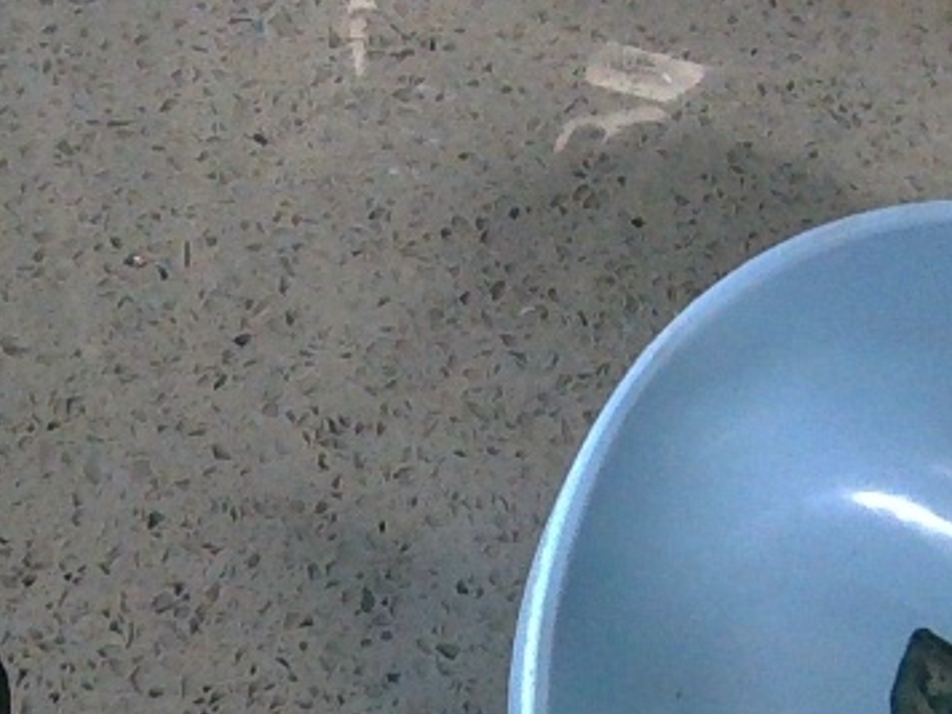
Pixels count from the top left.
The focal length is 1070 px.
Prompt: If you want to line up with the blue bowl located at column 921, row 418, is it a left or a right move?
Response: Right.

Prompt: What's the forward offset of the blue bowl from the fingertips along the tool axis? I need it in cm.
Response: Around 7.1 centimeters.

